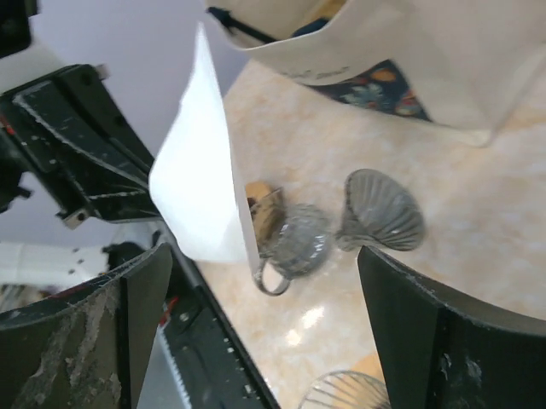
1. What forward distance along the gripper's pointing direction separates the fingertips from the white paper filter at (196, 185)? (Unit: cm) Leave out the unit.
4.8
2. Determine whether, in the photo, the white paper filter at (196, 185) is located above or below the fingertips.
above
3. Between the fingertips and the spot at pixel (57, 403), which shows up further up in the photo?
the fingertips
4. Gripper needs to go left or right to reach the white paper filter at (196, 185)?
left
